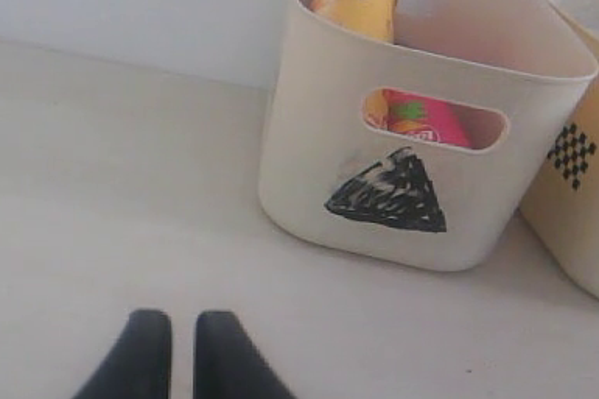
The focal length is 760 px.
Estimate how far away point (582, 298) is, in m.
0.491
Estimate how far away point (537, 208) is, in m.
0.537
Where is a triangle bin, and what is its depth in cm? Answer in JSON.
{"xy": [324, 161], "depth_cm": 44.6}
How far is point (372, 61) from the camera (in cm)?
40.2
